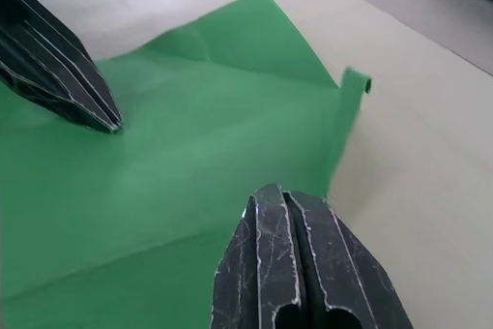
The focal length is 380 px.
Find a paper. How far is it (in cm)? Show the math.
Pixel: (119, 222)
Edges: (0, 247), (346, 138)
Apparent span = √((346 − 0)² + (247 − 138)²) = 363 px
Real span ≈ 13.0 cm
Distance from the camera = focal length × real span ÷ apparent span = 380 × 13.0 ÷ 363 = 13.6 cm
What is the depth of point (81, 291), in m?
0.113
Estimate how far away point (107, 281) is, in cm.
11.5
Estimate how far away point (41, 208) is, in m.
0.132
